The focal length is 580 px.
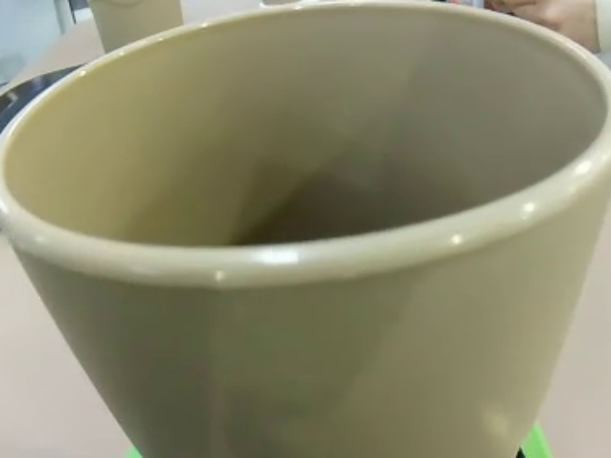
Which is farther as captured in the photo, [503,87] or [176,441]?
[503,87]

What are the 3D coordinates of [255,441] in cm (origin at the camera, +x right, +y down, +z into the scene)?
(-0.6, 2.4, 6.2)

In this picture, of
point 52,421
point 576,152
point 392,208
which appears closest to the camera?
point 576,152

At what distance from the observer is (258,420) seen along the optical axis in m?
0.060

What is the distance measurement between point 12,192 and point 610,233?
1.012 ft

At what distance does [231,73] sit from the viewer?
10.9 centimetres

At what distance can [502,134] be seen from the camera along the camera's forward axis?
9.7 centimetres

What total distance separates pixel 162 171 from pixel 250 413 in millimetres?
61

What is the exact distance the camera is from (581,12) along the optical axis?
1.320ft

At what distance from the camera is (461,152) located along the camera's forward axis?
106 millimetres

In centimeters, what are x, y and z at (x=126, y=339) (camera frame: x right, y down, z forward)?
(-1.8, 1.1, 5.7)

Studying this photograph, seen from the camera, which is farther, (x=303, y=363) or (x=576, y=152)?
(x=576, y=152)

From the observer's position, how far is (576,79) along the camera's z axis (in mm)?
76

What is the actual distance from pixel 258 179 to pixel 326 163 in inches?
0.56

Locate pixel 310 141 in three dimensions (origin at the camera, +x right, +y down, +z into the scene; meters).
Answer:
(0.001, -0.018, 0.118)

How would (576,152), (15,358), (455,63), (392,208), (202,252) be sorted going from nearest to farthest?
1. (202,252)
2. (576,152)
3. (455,63)
4. (392,208)
5. (15,358)

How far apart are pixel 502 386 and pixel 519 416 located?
0.52 inches

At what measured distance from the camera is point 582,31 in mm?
411

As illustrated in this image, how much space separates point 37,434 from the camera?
0.745 feet

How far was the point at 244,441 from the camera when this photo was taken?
0.063m

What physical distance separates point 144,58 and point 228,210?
3.6 cm

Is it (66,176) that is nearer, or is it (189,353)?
(189,353)

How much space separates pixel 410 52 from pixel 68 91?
0.061 metres
